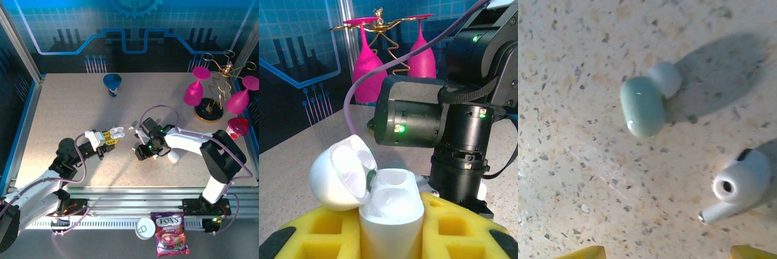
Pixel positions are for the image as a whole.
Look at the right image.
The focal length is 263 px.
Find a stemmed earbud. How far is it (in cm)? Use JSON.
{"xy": [736, 189], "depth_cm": 8.8}
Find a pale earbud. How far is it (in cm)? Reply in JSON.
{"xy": [646, 102], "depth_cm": 8.7}
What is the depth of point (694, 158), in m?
0.099
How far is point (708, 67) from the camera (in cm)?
9.1
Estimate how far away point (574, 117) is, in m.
0.111
